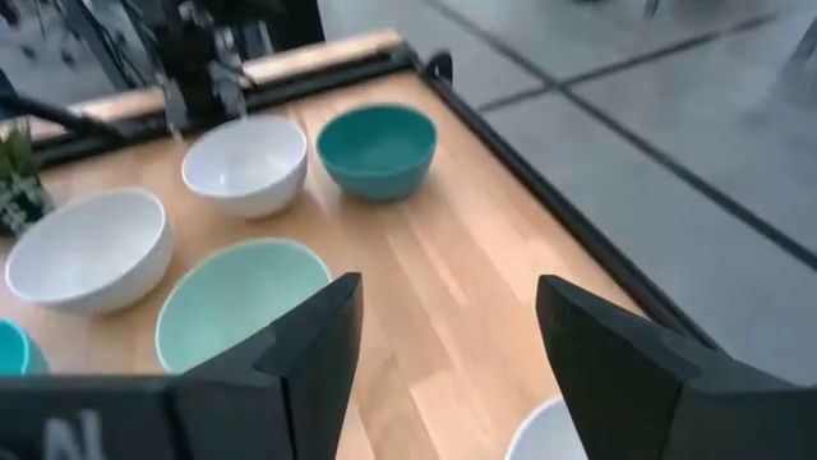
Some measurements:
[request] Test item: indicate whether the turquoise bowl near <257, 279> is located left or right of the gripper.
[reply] left
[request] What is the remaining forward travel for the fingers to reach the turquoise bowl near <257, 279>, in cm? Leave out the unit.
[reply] 26.8
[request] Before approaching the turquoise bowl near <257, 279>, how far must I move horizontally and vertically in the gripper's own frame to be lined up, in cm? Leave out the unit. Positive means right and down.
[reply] [-16.0, 13.4]
